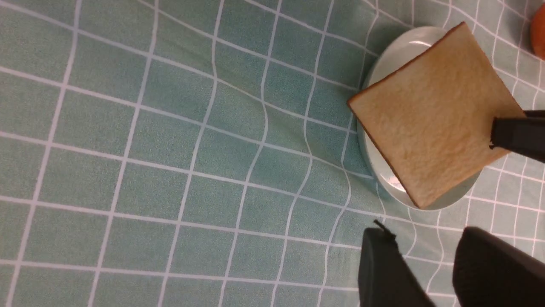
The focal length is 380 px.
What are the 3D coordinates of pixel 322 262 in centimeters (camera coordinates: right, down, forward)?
(4.5, 9.7, 35.9)

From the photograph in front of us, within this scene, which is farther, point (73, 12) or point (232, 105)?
point (232, 105)

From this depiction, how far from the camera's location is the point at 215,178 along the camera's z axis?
12.10 inches

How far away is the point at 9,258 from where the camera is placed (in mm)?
241

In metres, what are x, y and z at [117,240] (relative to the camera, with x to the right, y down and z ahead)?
(-0.111, 0.058, 0.273)

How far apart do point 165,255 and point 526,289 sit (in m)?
0.249

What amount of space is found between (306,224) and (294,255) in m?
0.030

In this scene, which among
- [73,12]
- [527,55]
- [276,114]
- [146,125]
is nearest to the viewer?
[73,12]

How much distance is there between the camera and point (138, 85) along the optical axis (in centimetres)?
27.1

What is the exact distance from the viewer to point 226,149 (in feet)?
1.006

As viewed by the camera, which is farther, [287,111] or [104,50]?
[287,111]

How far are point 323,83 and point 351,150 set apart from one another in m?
0.072

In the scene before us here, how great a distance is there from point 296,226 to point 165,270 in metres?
0.118

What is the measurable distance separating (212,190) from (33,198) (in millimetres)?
120

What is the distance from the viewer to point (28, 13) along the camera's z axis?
24.0cm

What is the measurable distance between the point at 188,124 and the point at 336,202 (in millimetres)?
152

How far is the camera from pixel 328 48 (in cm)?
35.6

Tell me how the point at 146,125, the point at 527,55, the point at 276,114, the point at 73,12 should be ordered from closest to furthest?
the point at 73,12
the point at 146,125
the point at 276,114
the point at 527,55

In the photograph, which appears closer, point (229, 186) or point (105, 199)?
point (105, 199)

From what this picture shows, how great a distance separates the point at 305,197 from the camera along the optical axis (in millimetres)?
343

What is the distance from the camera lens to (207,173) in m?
0.304

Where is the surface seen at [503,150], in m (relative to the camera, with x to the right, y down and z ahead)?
(0.188, -0.007, 0.319)

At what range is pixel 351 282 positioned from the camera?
0.376 metres
